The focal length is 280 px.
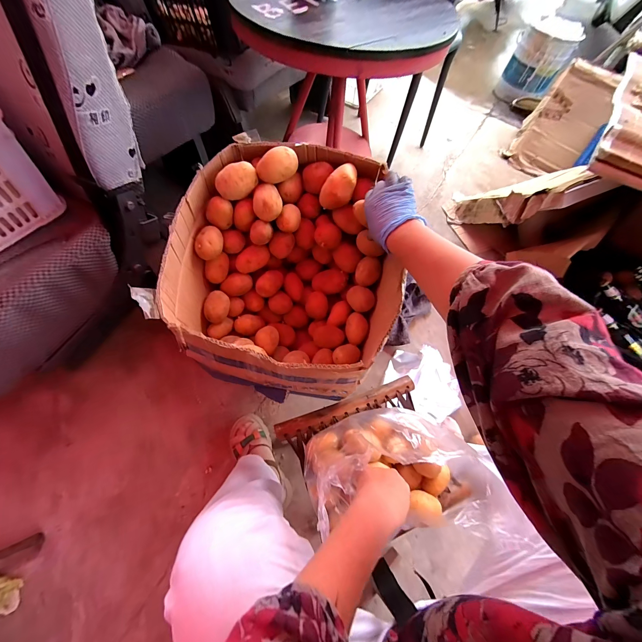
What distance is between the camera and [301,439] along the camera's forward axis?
543 millimetres

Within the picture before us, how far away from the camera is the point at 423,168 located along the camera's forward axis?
130.3cm

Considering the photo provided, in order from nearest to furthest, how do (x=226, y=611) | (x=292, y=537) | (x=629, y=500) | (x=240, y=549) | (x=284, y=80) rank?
(x=629, y=500), (x=226, y=611), (x=240, y=549), (x=292, y=537), (x=284, y=80)

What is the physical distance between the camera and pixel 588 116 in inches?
44.94

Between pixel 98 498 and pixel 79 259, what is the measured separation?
2.205ft

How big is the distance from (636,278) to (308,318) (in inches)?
47.46

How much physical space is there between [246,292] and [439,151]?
1322 mm

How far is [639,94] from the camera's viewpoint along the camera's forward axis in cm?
80.5

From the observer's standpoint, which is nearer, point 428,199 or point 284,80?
point 284,80

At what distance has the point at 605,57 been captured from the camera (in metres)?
1.237

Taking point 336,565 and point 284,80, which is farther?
point 284,80

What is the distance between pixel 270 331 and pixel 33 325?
42.0 centimetres

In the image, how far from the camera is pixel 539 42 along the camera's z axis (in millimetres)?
1298

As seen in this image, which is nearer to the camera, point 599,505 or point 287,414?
point 599,505

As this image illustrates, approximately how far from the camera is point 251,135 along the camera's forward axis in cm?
48.8

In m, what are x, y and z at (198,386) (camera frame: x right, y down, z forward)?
(-0.373, 0.199, 0.847)

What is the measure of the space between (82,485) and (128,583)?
0.925 feet

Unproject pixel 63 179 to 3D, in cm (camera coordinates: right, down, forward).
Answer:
(-51.6, -28.4, 55.7)

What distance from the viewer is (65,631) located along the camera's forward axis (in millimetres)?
652

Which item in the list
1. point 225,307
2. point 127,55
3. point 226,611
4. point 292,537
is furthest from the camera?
point 127,55

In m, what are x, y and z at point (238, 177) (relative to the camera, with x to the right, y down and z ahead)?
(-0.144, -0.250, 0.483)

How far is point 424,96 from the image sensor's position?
1.224 m

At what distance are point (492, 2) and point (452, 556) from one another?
3020 mm
